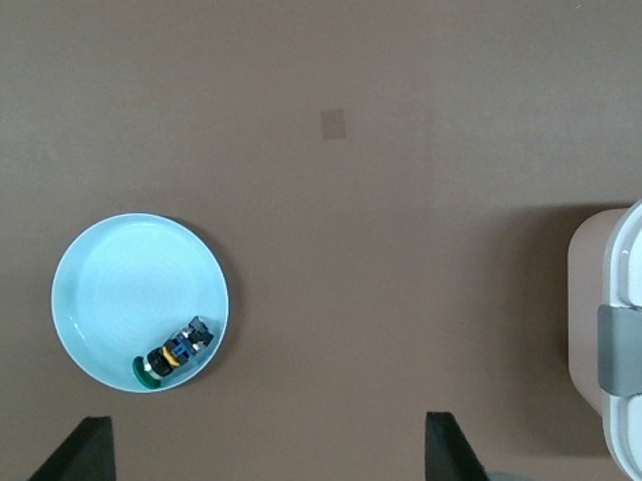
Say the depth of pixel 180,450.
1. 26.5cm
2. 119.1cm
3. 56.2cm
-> 3. 56.2cm
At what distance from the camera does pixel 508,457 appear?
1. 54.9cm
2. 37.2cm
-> 1. 54.9cm
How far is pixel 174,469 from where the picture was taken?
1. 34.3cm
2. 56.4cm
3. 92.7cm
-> 2. 56.4cm
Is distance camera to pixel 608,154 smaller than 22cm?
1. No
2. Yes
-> 1. No
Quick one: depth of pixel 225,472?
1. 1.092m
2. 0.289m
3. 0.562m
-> 3. 0.562m
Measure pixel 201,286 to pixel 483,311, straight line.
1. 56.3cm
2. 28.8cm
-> 2. 28.8cm
